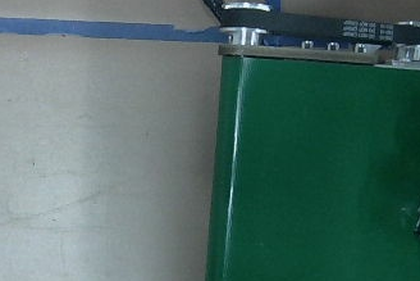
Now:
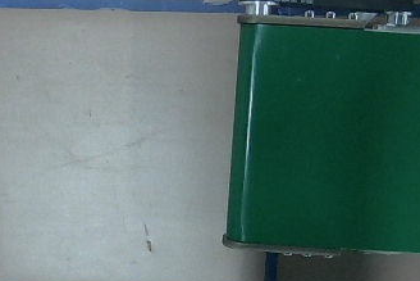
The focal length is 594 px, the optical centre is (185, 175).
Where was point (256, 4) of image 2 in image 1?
[242, 32]
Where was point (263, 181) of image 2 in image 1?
[249, 251]
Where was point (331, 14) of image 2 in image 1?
[333, 46]
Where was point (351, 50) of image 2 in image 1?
[358, 91]
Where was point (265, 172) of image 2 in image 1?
[252, 240]
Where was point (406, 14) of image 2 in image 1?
[419, 48]
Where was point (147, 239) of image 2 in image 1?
out of view
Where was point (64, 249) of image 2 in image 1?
out of view
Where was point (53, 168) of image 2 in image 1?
out of view
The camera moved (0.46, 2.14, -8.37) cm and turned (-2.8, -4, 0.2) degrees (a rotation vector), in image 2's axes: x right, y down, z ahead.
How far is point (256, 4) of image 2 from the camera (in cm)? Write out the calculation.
Match in image 1: (242, 32)
Lens distortion: small
Without the rotation = (242, 32) rotated by (2.8, 4, -0.2) degrees = (285, -1)
Shift in x = 285 - 256 = 29 px
Pixels from centre = 285 - 185 = 100 px
Depth = (focal length * move right - pixels from centre * move ahead) / shift = (594 * 0.46 - 100 * (-8.37)) / 29 = (273.24 - (-837)) / 29 = 1110.24 / 29 = 38.3 cm
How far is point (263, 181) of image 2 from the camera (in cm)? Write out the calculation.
Match in image 1: (249, 251)
Lens distortion: small
Without the rotation = (249, 251) rotated by (2.8, 4, -0.2) degrees = (291, 222)
Shift in y = 222 - 181 = 41 px
Pixels from centre = 222 - 175 = 47 px
Depth = (focal length * move down - pixels from centre * move ahead) / shift = (594 * 2.14 - 47 * (-8.37)) / 41 = (1271.16 - (-393.39)) / 41 = 1664.55 / 41 = 40.6 cm
